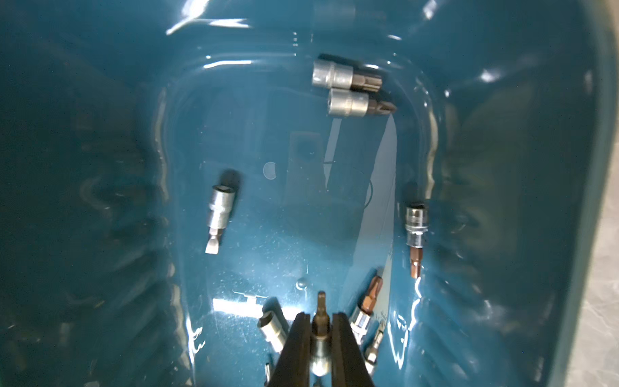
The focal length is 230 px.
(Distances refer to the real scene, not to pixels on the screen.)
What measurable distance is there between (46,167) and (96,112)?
24mm

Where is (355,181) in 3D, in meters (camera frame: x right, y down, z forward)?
(0.024, -0.006, 0.118)

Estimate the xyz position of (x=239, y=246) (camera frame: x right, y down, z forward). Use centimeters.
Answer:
(-3.7, 2.6, 12.4)

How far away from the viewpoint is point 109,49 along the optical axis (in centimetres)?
7.5

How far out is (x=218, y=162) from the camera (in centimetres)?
11.4

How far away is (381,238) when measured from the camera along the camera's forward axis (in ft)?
0.407

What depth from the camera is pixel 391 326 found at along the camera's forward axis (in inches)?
5.35

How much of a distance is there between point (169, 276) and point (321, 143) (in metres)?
0.104

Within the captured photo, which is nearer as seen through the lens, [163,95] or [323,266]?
[163,95]

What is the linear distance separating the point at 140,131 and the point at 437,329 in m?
0.175

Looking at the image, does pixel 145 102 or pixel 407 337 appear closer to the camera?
pixel 145 102

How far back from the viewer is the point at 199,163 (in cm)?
11.4

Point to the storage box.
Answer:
(71, 165)

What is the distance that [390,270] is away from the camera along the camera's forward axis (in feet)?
0.419

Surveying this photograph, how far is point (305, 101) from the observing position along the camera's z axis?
108 millimetres

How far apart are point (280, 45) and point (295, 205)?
6.9cm

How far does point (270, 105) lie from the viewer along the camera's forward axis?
0.355ft
